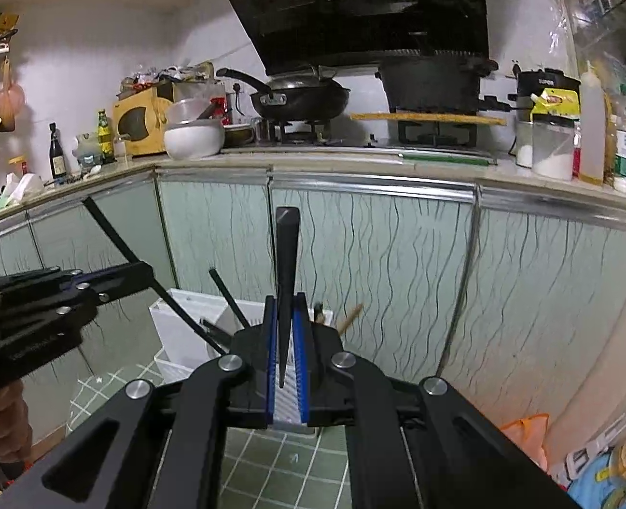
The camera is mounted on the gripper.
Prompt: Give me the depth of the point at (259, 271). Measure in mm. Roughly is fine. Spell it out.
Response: Seven hundred eighty-six millimetres

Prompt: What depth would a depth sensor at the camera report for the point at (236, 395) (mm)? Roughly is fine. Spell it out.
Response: Seventy-two millimetres

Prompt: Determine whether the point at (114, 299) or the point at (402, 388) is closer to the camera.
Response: The point at (402, 388)

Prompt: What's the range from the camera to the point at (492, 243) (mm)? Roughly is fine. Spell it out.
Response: Four hundred seventy-four millimetres

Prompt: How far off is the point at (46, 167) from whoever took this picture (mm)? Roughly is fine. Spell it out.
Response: Eight hundred thirty-eight millimetres

